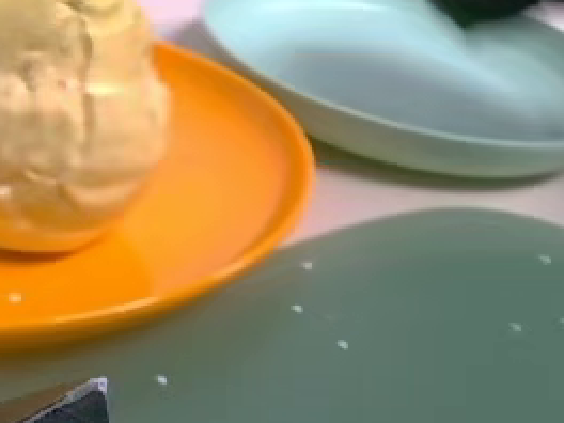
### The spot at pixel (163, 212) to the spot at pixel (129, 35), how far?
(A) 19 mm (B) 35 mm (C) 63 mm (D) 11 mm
C

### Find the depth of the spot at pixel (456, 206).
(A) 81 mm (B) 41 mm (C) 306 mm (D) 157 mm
C

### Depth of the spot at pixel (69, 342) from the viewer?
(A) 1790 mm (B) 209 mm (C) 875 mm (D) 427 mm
B

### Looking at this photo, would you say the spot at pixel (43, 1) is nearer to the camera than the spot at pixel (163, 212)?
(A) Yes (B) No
A

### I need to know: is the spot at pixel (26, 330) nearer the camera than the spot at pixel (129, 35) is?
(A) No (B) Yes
B

